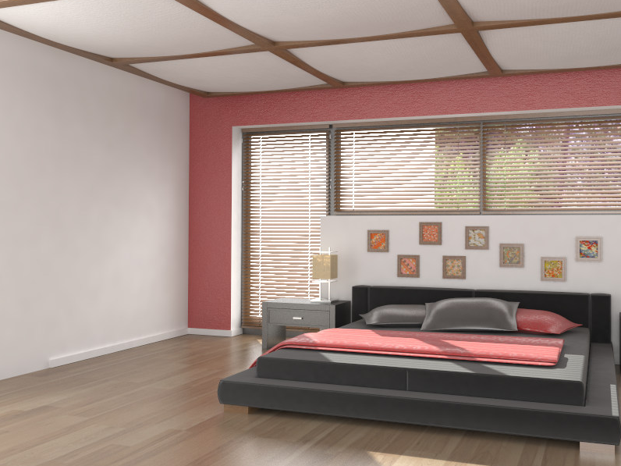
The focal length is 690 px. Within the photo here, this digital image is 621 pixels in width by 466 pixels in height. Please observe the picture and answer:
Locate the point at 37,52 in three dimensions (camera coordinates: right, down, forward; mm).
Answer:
(-2047, -1352, 5266)

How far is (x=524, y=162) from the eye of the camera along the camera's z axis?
600 cm

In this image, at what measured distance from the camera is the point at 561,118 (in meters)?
5.92

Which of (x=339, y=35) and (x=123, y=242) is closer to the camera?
(x=339, y=35)

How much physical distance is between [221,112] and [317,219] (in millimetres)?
1463

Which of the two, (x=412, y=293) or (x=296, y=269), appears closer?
(x=412, y=293)

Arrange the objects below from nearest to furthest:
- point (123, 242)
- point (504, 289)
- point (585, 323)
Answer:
1. point (585, 323)
2. point (504, 289)
3. point (123, 242)

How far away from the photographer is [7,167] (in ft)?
16.5

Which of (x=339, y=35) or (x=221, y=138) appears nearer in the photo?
(x=339, y=35)

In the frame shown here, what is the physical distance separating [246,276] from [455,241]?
2236 millimetres

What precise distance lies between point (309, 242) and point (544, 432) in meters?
3.82

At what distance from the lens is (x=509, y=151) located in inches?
241

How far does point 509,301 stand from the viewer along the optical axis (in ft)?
18.4

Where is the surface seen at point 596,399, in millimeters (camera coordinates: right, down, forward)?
(1498, 871, 3573)

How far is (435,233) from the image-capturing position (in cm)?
605

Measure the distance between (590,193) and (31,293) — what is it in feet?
15.1

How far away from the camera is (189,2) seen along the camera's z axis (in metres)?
3.97

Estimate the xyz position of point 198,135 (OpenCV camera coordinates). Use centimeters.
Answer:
(-114, -100, 711)

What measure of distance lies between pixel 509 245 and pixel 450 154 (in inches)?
42.1

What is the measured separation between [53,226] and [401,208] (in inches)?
119

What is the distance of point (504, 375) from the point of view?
360 cm

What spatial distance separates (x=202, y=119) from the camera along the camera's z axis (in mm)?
7093

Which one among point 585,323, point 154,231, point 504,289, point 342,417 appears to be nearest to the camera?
point 342,417
